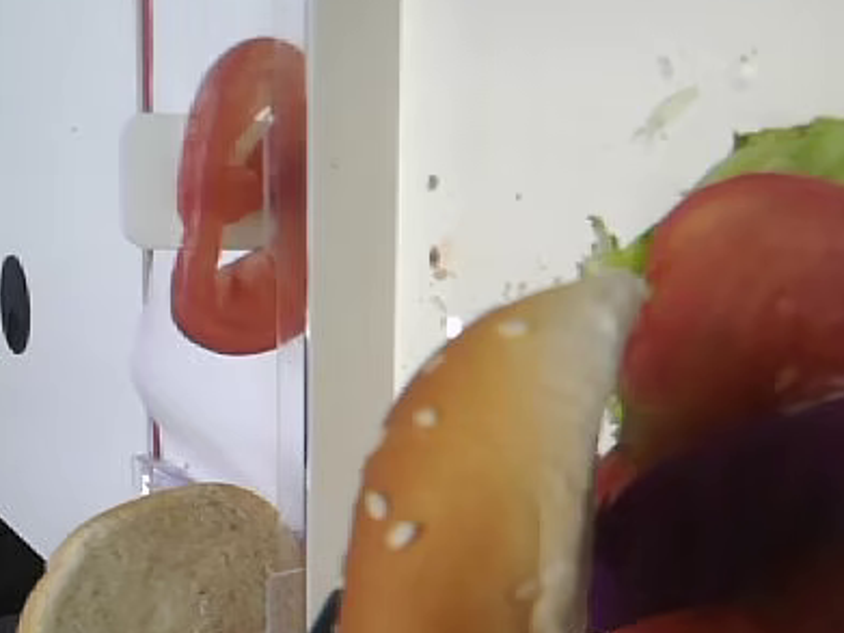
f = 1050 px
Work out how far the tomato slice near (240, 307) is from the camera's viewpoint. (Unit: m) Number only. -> 0.314
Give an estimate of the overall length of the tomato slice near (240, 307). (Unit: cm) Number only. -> 9.0
